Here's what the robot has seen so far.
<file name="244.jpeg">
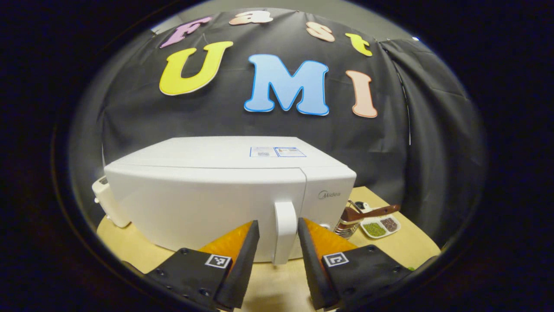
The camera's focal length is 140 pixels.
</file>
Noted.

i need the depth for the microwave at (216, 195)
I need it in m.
roughly 0.134 m
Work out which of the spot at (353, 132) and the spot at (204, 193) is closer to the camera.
the spot at (204, 193)
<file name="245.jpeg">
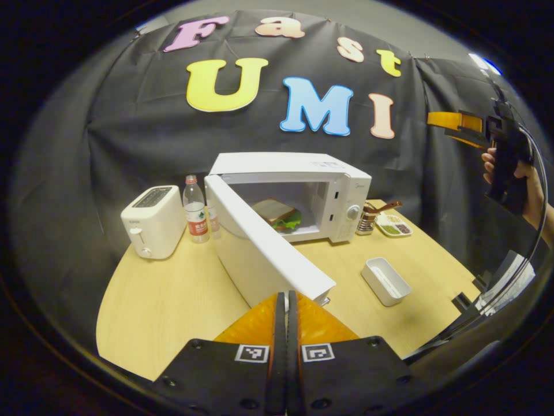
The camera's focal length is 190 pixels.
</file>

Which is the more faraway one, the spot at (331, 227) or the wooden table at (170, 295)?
the spot at (331, 227)
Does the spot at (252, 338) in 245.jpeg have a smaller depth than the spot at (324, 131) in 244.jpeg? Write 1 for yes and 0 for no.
1
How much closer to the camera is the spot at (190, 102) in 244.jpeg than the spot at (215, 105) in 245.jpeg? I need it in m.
0.183 m
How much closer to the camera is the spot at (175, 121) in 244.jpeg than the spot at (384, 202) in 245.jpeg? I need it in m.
0.559 m
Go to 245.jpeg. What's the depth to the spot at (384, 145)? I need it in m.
roughly 0.844 m
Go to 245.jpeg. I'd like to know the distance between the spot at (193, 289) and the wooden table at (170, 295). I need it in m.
roughly 0.068 m
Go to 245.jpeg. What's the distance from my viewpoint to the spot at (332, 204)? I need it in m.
roughly 0.544 m
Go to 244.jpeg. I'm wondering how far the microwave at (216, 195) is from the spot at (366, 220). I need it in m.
roughly 0.485 m
